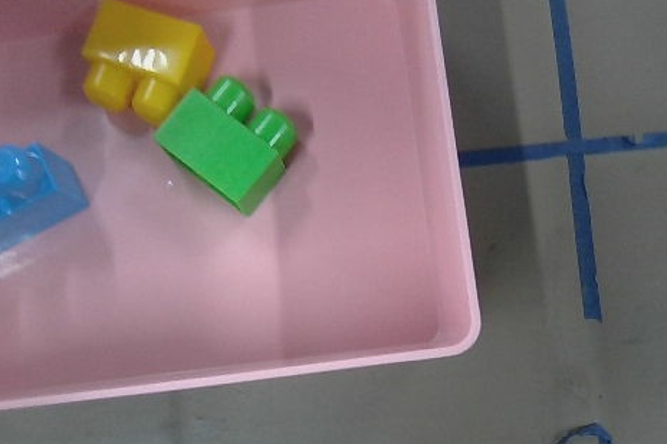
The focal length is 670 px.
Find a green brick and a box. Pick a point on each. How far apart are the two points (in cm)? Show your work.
Green brick: pixel (233, 153), depth ~ 37.6 cm
Box: pixel (160, 290), depth ~ 40.4 cm
Gap across the image ~ 9.2 cm
Depth gap = 40.4 - 37.6 = 2.8 cm
Total distance = sqrt(gap across the image**2 + depth gap**2) = sqrt(9.2**2 + 2.8**2) = 9.6 cm
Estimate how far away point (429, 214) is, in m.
0.39
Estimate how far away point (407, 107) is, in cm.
41.0
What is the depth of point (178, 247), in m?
0.41
